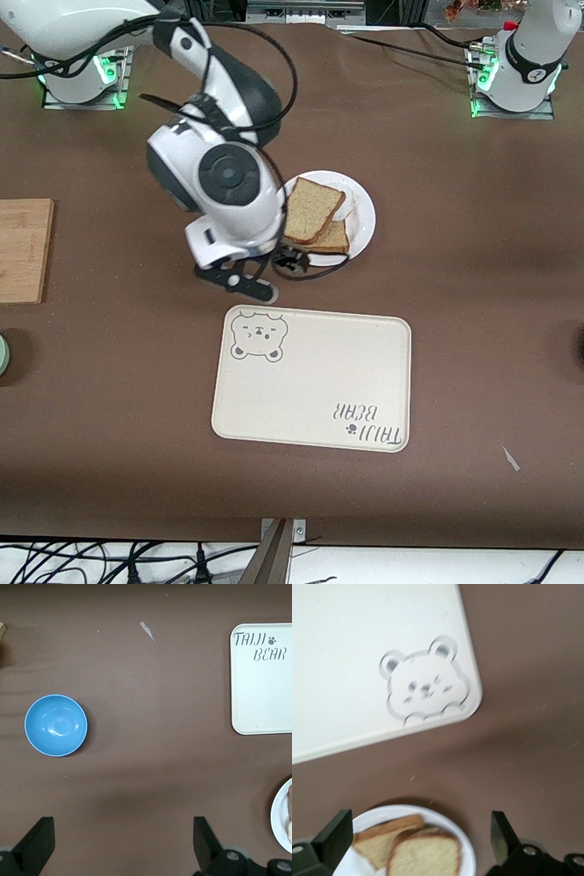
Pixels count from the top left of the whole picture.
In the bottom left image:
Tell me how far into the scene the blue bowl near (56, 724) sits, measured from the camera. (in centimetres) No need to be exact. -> 54 centimetres
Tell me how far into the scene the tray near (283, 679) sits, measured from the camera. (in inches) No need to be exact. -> 23 inches
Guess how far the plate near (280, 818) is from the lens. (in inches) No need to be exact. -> 23 inches
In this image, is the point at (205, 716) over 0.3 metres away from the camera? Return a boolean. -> true
